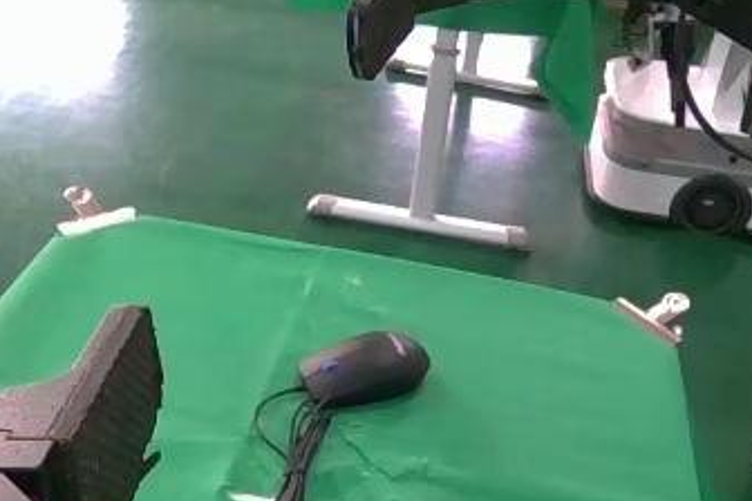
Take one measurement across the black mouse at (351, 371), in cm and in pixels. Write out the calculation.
Real span ~ 9.9 cm
Edge pixels: (304, 381), (429, 356)
Span in the image = sqrt((429 - 304)**2 + (381 - 356)**2) = 127 px
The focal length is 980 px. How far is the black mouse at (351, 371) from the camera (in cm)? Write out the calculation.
Depth = focal length * real span / span in the image = 980 * 9.9 / 127 = 76.4 cm
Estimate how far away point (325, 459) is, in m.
0.697
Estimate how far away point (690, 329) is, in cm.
203.8
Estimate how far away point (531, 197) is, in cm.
242.7
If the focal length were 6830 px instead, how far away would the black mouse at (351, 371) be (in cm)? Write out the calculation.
Depth = focal length * real span / span in the image = 6830 * 9.9 / 127 = 532.4 cm
